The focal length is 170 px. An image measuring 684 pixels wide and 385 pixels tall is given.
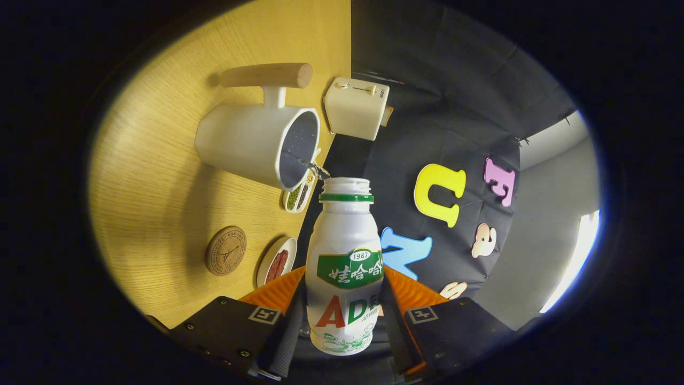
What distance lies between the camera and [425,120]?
76.2cm

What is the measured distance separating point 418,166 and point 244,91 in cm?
76.5

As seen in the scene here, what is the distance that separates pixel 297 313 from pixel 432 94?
1187 mm

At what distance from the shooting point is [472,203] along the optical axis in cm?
75.2

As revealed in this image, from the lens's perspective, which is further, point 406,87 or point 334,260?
point 406,87

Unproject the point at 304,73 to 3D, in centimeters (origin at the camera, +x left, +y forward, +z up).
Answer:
(2.2, 6.9, 7.9)

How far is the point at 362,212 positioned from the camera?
10.9 centimetres

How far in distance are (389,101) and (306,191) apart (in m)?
0.74

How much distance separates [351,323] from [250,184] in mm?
218

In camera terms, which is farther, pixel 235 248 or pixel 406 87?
pixel 406 87

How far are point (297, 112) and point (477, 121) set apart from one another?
122.1 cm

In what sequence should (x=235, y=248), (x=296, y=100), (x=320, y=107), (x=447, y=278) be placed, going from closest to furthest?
(x=235, y=248)
(x=296, y=100)
(x=320, y=107)
(x=447, y=278)

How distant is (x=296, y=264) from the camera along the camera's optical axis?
72.4cm

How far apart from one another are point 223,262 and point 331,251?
6.57 inches

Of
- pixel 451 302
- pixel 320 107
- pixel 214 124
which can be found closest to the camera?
pixel 451 302

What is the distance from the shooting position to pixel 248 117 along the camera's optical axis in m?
0.09

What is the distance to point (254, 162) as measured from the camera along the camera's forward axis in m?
0.10

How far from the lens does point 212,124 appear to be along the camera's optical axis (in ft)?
0.30

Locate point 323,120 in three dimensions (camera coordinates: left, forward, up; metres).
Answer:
(0.062, 0.446, 0.258)

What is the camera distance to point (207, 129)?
0.09m

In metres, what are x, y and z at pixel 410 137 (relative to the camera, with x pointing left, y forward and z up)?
(-0.313, 0.755, 0.341)

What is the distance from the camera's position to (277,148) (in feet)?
0.29

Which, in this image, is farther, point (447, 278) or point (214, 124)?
point (447, 278)
